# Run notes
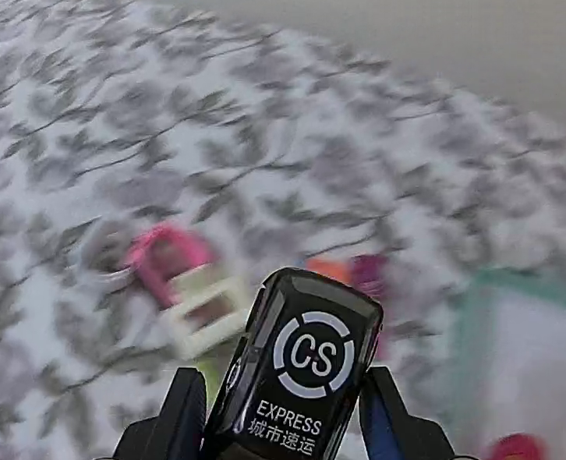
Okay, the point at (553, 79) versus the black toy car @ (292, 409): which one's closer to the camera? The black toy car @ (292, 409).
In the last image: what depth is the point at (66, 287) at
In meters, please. 0.323 meters.
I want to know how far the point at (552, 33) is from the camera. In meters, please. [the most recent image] 0.440 meters.
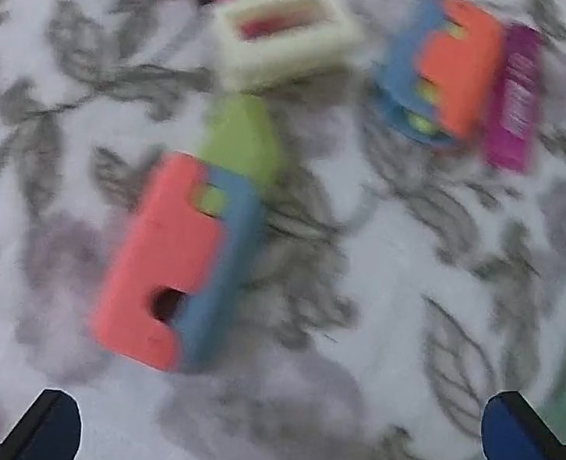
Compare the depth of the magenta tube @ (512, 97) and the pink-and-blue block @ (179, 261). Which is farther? The magenta tube.
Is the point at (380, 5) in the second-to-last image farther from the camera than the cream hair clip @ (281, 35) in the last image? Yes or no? Yes.
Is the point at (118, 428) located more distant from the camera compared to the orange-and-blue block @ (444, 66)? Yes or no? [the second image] No.
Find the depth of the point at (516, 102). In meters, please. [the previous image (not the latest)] 0.507 meters.
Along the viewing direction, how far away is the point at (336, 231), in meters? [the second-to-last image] 0.371 meters.
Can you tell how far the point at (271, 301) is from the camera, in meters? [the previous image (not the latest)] 0.105 meters.
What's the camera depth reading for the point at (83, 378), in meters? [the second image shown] 0.157 meters.
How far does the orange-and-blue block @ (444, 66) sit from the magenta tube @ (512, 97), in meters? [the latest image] 0.037 meters.
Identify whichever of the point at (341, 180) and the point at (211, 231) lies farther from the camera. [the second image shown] The point at (341, 180).
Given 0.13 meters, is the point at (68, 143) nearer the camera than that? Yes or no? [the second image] No.
